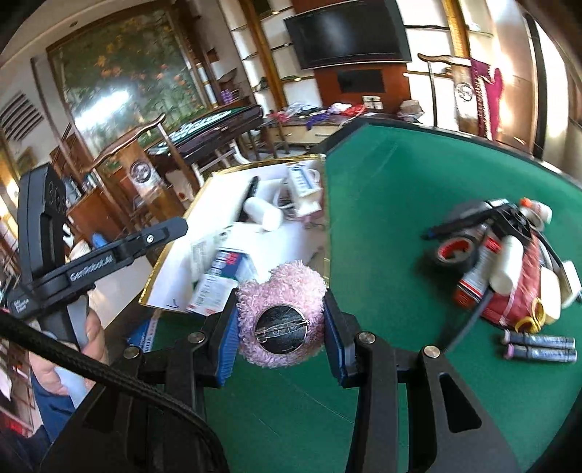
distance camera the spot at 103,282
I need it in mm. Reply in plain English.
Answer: The camera is separated from the spot at 103,282 by 1773 millimeters.
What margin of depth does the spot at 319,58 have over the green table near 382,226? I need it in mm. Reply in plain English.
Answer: The spot at 319,58 is farther from the camera than the green table near 382,226 by 1449 millimeters.
